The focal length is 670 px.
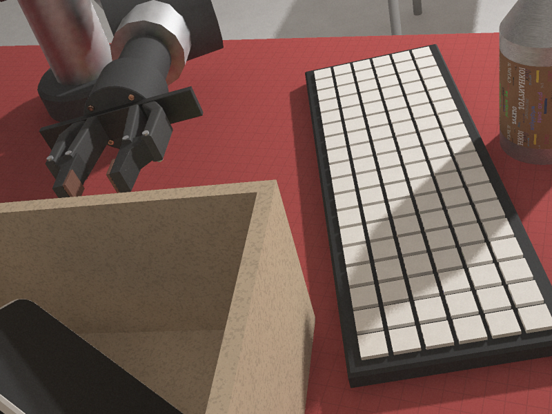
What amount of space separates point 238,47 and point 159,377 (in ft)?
1.446

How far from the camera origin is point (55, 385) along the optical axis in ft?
1.171

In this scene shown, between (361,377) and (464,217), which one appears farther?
(464,217)

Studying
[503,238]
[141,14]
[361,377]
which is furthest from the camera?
[141,14]

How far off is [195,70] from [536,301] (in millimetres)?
471

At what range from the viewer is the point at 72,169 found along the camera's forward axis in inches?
18.15

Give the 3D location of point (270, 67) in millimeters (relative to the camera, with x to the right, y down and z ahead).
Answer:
(-6, -147, 706)

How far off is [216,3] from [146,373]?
94.72 inches

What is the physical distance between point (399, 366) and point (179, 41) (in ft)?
1.131

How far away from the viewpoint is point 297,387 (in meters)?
0.377

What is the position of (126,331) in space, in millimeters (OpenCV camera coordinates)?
(-104, 86, 463)

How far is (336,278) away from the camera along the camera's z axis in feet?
1.458

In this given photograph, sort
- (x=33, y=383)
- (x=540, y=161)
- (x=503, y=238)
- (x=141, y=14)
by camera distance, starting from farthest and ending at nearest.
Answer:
(x=141, y=14), (x=540, y=161), (x=503, y=238), (x=33, y=383)

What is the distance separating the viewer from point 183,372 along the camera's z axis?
42.7 centimetres

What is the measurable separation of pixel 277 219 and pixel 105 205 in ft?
0.332

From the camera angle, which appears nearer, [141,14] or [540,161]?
[540,161]

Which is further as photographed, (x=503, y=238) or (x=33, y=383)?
(x=503, y=238)

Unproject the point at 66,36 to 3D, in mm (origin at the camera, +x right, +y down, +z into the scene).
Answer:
(-208, -169, 662)

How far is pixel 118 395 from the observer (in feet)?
1.223

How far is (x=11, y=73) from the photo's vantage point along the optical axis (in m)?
0.841

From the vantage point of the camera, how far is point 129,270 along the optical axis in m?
0.418

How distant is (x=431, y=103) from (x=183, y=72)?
29.8cm

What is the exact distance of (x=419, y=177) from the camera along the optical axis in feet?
1.637
